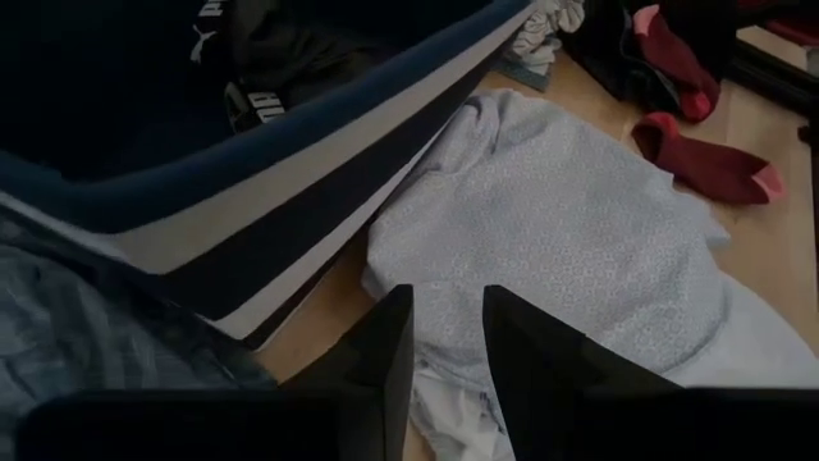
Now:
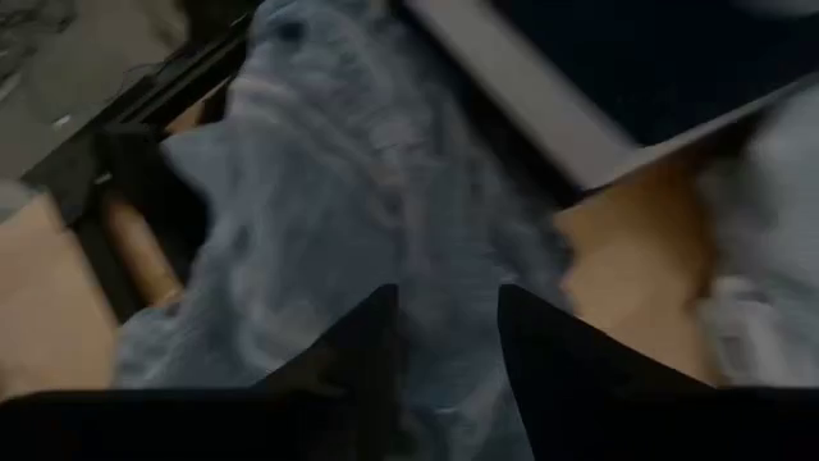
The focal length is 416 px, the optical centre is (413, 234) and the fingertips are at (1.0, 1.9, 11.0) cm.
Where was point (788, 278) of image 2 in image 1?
[430, 345]
